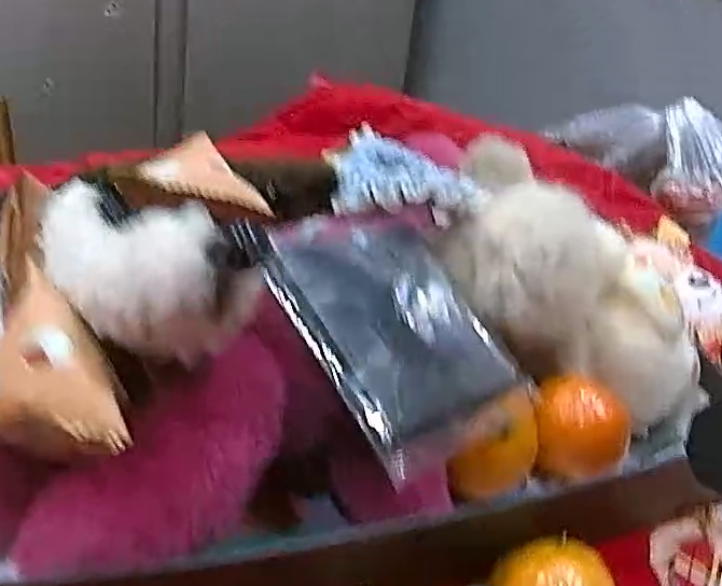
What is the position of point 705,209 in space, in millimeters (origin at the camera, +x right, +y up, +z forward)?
(304, 82, 520)

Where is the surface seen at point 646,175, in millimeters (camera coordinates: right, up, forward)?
(301, 128, 639)

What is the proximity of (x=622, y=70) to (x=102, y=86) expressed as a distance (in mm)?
866

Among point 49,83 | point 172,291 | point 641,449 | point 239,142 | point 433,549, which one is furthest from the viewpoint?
point 49,83

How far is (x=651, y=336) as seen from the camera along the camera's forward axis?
235mm

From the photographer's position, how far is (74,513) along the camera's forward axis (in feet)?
0.417

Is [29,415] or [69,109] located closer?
[29,415]

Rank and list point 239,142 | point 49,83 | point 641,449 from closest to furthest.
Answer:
point 641,449
point 239,142
point 49,83

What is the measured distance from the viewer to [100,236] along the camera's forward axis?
0.509 ft

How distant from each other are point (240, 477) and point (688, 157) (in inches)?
22.70

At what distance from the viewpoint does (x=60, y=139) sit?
1.100 meters

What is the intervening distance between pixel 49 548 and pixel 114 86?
3.680 feet

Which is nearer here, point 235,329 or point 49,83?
point 235,329

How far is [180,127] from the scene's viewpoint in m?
1.189

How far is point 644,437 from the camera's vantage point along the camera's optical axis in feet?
0.838

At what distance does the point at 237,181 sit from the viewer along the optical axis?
0.223 meters

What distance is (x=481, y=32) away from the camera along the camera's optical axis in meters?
1.182

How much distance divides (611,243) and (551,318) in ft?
0.184

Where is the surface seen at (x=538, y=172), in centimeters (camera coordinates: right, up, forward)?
(14.8, 10.0, 52.7)

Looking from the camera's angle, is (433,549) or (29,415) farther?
(433,549)

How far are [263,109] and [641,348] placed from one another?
1.104 m

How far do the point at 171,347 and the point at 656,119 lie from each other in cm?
63.7

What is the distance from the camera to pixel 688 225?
520 mm
